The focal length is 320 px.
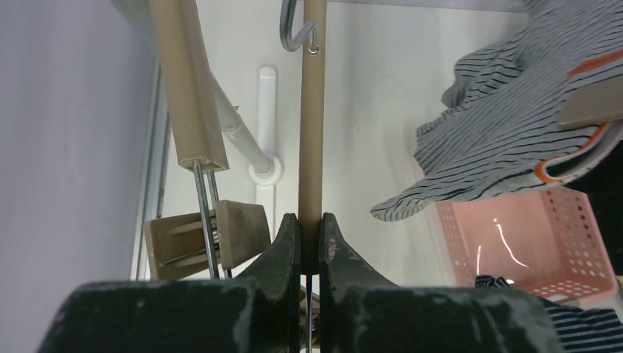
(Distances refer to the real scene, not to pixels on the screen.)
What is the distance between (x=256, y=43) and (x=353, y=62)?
0.605ft

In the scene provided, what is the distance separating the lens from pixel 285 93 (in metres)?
0.578

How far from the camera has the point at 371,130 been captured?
1.882 feet

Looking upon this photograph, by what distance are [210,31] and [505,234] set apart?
25.60 inches

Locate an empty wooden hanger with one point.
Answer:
(310, 147)

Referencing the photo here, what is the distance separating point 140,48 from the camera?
56.9cm

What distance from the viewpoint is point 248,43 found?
0.590 meters

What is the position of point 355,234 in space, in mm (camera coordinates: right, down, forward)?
(68, 97, 545)

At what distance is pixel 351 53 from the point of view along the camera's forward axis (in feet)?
1.950

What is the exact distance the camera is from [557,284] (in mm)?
523

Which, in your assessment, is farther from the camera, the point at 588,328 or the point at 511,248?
the point at 511,248

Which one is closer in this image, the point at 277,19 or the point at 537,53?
the point at 537,53

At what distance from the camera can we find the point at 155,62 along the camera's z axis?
61.1 cm

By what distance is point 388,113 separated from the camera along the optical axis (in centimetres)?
57.9

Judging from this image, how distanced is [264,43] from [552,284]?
0.658m

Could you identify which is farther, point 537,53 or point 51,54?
point 51,54

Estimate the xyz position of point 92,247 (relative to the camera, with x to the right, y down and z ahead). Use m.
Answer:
(-0.333, 0.104, 0.468)

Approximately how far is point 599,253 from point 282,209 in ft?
1.633
